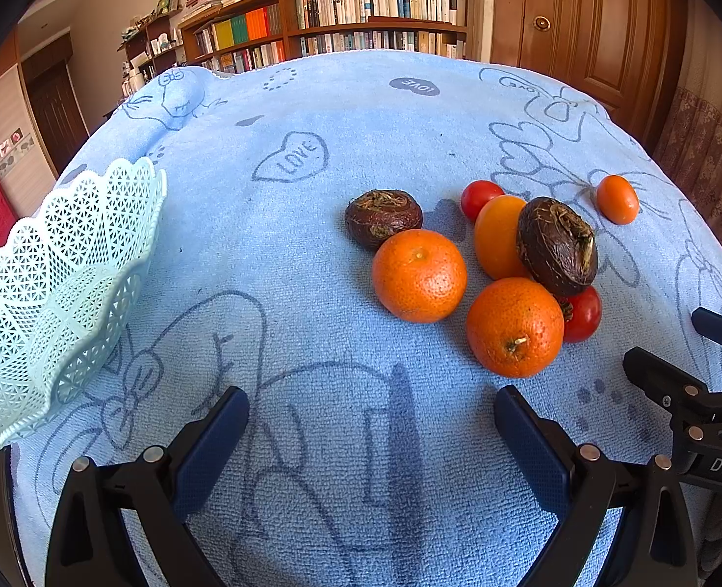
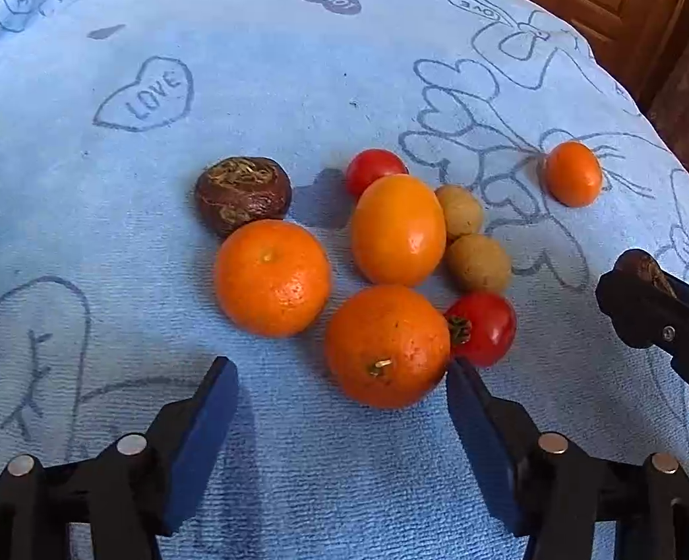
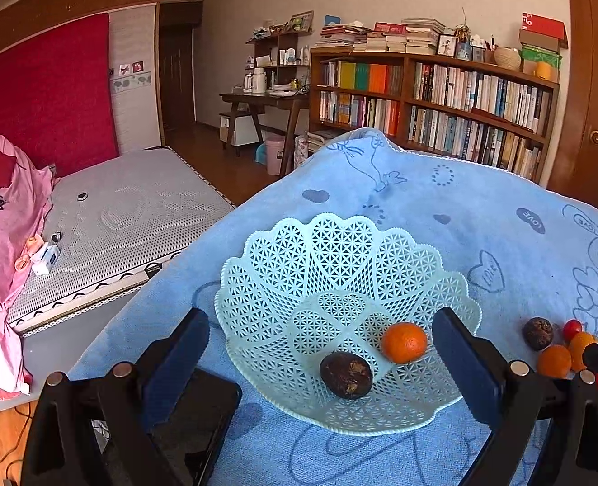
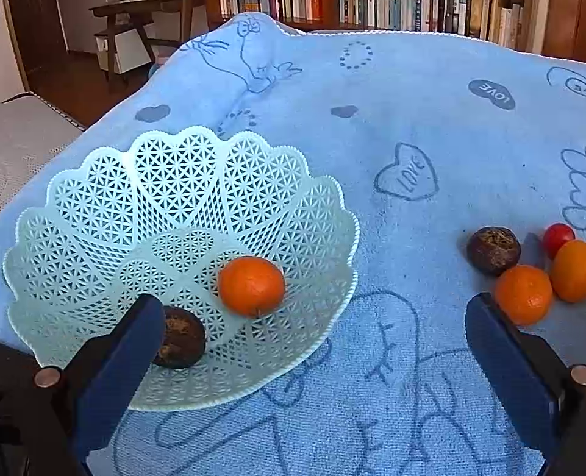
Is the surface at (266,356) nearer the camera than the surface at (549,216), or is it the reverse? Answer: the surface at (266,356)
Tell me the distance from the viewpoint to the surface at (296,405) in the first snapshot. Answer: about 107 mm
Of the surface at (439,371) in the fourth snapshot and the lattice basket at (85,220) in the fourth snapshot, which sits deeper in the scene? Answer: the lattice basket at (85,220) in the fourth snapshot
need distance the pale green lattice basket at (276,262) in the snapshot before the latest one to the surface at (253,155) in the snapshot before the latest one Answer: about 2890 mm
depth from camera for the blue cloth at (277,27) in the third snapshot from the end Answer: about 269 mm
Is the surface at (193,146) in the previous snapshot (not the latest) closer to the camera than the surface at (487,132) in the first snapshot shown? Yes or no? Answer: no
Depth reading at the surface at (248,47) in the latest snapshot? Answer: about 422 mm
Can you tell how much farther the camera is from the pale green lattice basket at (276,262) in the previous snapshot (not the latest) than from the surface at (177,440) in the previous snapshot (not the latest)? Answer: about 121 mm
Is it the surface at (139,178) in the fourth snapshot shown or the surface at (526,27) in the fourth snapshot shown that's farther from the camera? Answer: the surface at (526,27) in the fourth snapshot shown
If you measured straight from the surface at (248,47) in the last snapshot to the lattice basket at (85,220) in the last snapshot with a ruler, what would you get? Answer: about 301 mm
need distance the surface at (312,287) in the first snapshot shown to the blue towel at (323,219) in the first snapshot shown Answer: about 49 mm
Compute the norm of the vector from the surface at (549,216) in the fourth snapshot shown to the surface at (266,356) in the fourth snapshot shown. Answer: about 257 mm
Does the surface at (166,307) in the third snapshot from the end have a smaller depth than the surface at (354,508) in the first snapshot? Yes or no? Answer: no
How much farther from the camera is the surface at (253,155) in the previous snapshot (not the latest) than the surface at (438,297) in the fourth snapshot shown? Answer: 2709 mm
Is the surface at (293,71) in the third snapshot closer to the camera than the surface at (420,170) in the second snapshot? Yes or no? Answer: no
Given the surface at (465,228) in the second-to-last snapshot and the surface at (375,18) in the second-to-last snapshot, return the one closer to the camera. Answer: the surface at (465,228) in the second-to-last snapshot
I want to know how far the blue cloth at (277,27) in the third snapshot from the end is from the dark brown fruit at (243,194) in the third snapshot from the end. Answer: about 205 mm
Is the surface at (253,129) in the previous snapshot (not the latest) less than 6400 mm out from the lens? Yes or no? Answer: yes
